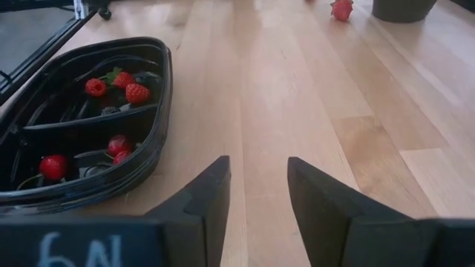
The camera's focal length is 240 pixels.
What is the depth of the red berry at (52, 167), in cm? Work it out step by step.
True span ~ 2.3 cm
Edges: (52, 155), (52, 180)
Span in pixels = 180 - 155 = 25 px
Distance = focal length * true span / span in pixels = 240 * 2.3 / 25 = 22.1 cm
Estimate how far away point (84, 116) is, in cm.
28.2
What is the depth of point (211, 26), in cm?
43.9
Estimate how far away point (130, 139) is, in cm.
23.7
